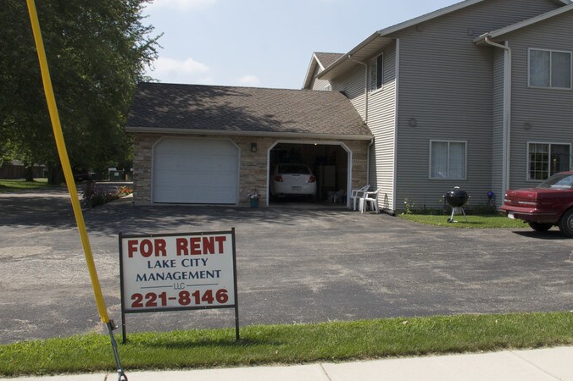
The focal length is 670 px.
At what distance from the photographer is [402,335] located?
6.67m

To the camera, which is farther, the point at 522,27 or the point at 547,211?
the point at 522,27

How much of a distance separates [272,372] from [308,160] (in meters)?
25.8

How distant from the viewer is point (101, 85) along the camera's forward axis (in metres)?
26.6

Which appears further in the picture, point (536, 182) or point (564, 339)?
point (536, 182)

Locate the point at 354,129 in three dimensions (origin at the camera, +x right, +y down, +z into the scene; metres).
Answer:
(2.45, -2.18, 23.92)

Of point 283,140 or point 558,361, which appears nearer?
point 558,361

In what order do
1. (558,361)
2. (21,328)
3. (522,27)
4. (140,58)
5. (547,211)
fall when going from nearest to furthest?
(558,361) < (21,328) < (547,211) < (522,27) < (140,58)

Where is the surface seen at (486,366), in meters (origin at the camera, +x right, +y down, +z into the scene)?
(1.76, 1.55, 5.91)

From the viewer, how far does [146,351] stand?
6.36 metres

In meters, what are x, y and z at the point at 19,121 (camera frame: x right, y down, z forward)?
(-9.53, -2.51, 24.90)

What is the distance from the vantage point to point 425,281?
32.5 feet

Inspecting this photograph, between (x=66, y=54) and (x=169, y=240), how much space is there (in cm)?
1855

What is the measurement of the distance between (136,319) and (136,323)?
0.21 metres

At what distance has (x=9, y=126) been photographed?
90.3ft

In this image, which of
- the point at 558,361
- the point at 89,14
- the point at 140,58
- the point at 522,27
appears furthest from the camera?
the point at 140,58

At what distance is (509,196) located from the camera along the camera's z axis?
15.6m

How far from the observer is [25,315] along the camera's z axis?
8.03 m

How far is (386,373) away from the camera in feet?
18.9

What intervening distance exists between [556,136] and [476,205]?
3371 mm

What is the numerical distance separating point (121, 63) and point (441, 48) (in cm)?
1371

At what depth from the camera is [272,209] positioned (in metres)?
22.7

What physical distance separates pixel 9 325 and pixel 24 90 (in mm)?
16397
